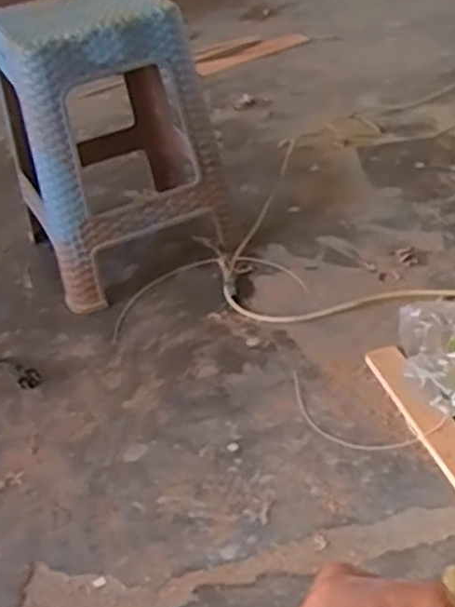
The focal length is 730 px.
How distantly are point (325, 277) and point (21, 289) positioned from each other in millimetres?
569

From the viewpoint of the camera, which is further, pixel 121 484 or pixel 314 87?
pixel 314 87

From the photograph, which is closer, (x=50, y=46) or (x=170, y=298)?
(x=50, y=46)

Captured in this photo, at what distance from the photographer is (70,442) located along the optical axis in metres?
1.077

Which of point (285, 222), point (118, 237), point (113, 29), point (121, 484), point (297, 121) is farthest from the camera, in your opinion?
point (297, 121)

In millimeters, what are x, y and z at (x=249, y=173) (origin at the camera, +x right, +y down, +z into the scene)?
(51, -294, 1651)

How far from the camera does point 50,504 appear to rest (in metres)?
0.990

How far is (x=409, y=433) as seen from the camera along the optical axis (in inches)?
39.37

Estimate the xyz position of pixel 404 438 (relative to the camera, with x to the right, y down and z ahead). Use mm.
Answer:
(242, 183, 1001)

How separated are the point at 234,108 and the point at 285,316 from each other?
2.883 feet

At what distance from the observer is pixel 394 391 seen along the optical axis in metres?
1.062

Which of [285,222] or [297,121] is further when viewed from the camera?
[297,121]

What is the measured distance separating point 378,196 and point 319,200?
0.426 feet

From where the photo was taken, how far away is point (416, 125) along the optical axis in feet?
5.743

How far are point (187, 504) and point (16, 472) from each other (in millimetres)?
254

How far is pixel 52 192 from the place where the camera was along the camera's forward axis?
48.36 inches

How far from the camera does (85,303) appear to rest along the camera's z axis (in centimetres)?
132.7

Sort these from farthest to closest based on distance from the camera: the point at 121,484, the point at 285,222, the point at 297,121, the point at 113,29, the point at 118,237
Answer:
the point at 297,121 > the point at 285,222 > the point at 118,237 > the point at 113,29 > the point at 121,484

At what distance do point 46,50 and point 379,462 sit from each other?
30.39 inches

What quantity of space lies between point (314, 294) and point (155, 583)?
57.4 cm

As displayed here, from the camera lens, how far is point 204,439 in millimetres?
1050

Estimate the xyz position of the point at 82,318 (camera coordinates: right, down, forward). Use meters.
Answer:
(-0.256, 0.027, 1.311)

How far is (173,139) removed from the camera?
1569 mm
